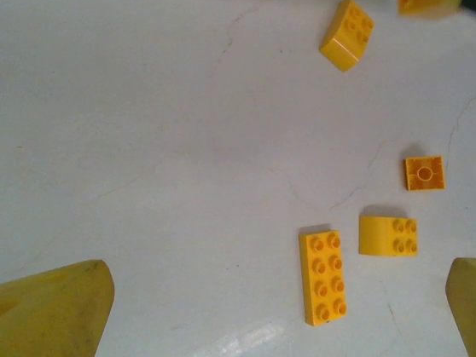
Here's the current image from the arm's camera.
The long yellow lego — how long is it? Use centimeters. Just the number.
6.2
